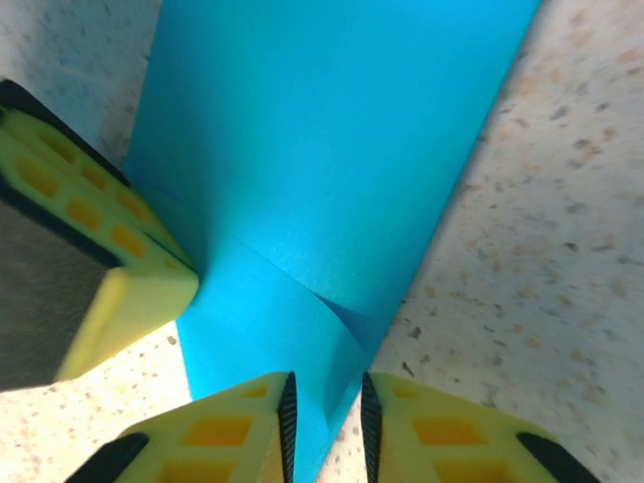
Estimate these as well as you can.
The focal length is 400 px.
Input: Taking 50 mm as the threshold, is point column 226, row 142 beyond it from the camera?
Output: Yes
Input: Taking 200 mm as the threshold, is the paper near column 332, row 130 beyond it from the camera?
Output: No
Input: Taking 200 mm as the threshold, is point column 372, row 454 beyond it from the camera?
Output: No
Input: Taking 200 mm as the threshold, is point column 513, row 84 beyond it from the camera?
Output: No
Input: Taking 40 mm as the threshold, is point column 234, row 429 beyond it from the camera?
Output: Yes
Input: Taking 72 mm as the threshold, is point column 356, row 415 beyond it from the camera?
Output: Yes
